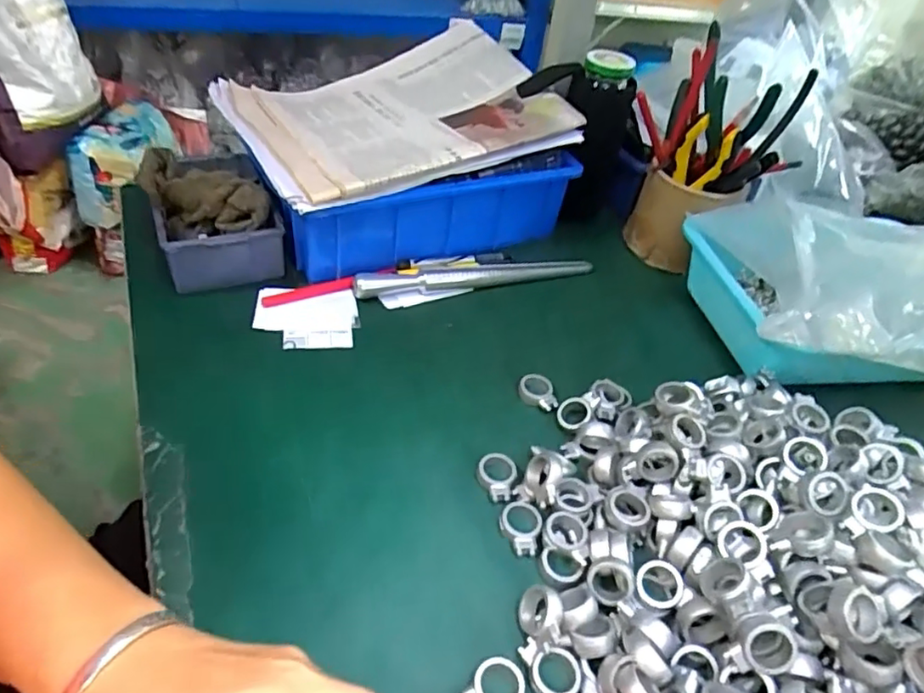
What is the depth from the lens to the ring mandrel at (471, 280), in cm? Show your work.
Edges: (352, 288), (592, 266)
True size across the view ≈ 22.3 cm
Apparent size = √((592 − 352)² + (288 − 266)²) = 241 px
Focal length ≈ 590 px
Distance from the camera = focal length × true size / apparent size = 590 × 22.3 / 241 = 54.6 cm
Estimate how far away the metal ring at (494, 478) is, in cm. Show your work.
Edges: (496, 452), (496, 503)
True size across the view ≈ 3.3 cm
Apparent size = 503 − 452 = 51 px
Distance from the camera = focal length × true size / apparent size = 590 × 3.3 / 51 = 38.2 cm
